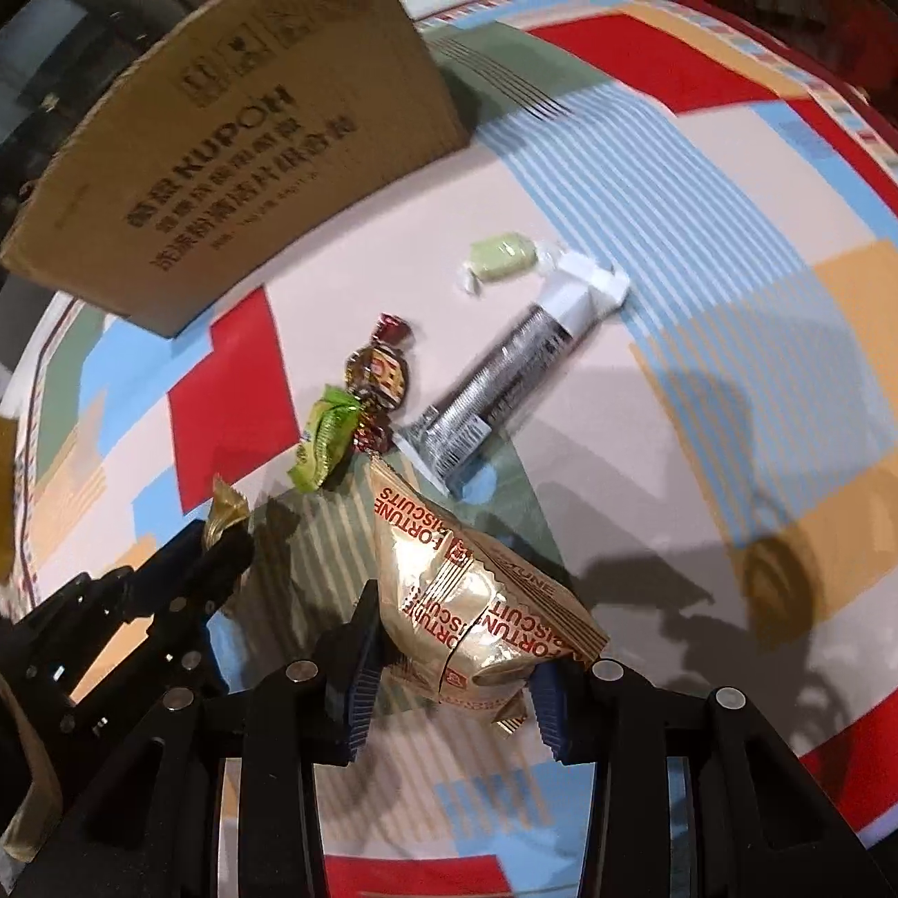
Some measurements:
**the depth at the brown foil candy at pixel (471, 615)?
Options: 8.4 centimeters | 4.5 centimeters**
8.4 centimeters

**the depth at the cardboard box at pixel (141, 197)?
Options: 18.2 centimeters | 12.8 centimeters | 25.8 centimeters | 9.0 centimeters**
12.8 centimeters

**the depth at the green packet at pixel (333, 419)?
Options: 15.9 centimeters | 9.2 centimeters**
15.9 centimeters

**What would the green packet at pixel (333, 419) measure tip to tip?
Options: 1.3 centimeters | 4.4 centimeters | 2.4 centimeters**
4.4 centimeters

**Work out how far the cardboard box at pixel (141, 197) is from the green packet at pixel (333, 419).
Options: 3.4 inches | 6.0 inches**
6.0 inches

